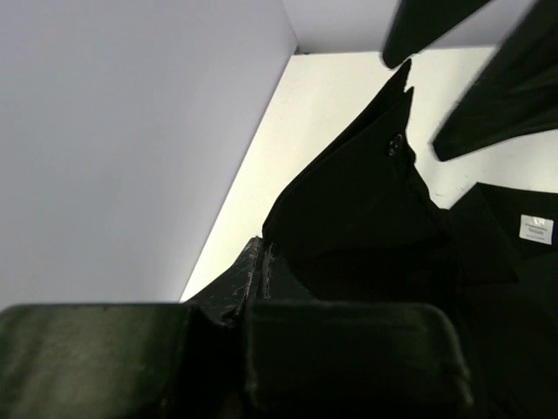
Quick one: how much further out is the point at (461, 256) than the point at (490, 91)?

Around 28.2 cm, I think.

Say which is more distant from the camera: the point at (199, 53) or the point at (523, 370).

The point at (199, 53) is further.

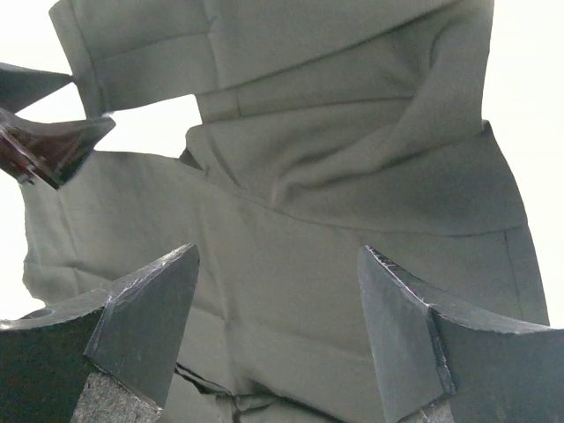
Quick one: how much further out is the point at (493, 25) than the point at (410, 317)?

Around 8.5 cm, I think.

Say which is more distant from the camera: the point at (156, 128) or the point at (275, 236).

The point at (156, 128) is further.

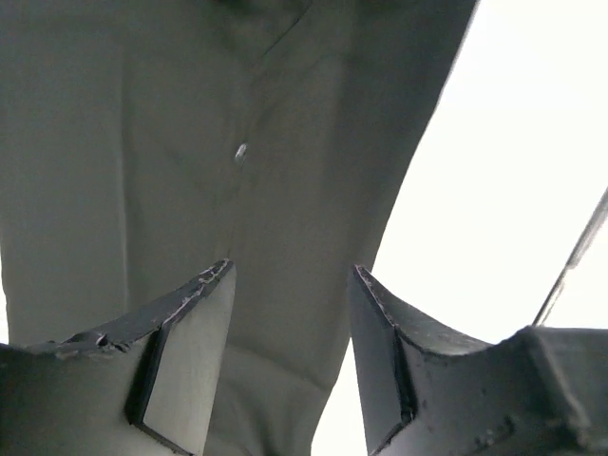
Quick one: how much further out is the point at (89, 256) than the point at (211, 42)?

Around 9.6 cm, I think.

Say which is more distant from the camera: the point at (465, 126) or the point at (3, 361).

The point at (465, 126) is further.

